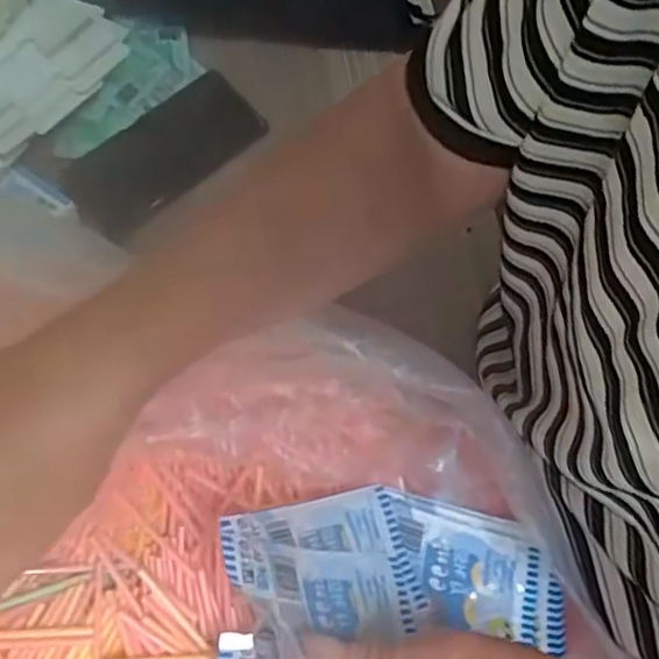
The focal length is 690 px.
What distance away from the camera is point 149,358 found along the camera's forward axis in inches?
10.97

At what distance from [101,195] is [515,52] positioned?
39.9cm

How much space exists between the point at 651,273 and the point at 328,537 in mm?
189

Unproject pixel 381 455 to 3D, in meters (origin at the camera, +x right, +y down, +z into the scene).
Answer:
(0.029, 0.071, 0.386)

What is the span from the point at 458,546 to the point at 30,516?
8.44 inches

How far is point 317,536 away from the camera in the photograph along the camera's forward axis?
33.1 cm

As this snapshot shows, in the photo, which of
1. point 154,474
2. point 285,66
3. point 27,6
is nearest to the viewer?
point 154,474

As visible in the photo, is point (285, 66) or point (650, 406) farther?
point (285, 66)

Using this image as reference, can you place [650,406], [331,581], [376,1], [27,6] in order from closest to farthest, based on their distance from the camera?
[650,406], [331,581], [27,6], [376,1]

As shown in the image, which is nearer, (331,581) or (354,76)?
(331,581)

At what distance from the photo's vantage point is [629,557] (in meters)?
0.31

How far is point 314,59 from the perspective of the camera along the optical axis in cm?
61.7

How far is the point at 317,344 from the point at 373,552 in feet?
0.37

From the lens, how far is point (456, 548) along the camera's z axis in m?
0.36

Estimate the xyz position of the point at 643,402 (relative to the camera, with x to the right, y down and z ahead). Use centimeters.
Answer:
(11.6, 2.7, 25.5)

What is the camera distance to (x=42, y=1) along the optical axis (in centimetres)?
55.5

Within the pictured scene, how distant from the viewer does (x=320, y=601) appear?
1.018ft

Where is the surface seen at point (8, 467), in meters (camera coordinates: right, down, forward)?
(-0.115, 0.050, 0.248)

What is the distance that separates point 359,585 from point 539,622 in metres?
0.10

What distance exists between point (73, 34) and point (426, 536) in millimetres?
474

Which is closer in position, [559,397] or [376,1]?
[559,397]

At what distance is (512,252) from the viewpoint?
38.0cm

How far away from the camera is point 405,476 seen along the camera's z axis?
1.284 ft
